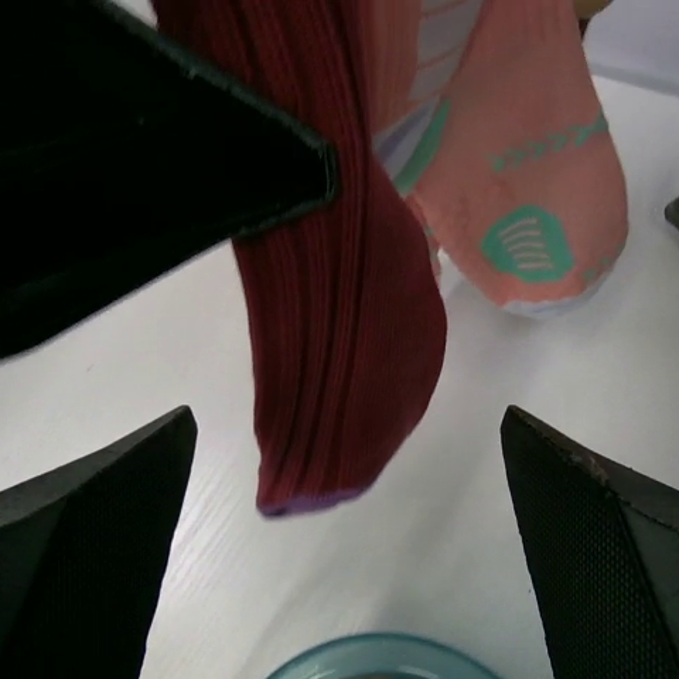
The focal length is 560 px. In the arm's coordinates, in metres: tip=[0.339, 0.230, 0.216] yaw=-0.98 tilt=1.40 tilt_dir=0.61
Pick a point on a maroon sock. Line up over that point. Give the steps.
Maroon sock: at (347, 326)
Going straight down, the gripper lands at: (346, 419)
Error right in the picture ≈ 0.005 m
Error up in the picture ≈ 0.010 m
Picture right, in the arm's axes = (cos(yaw), sin(yaw)) = (cos(-0.98), sin(-0.98)) = (0.557, -0.830)
Picture up, in the arm's axes = (-sin(yaw), cos(yaw)) = (0.830, 0.557)
Move = error right × picture right + error up × picture up = 0.005 × (0.557, -0.830) + 0.010 × (0.830, 0.557) = (0.011, 0.001) m
Goal = tip + move = (0.339, 0.230) + (0.011, 0.001) = (0.350, 0.231) m
Distance to move = √(0.011² + 0.001²) = 0.011 m
Lined up before the move (within 0.02 m)? 0.011 < 0.02, so yes
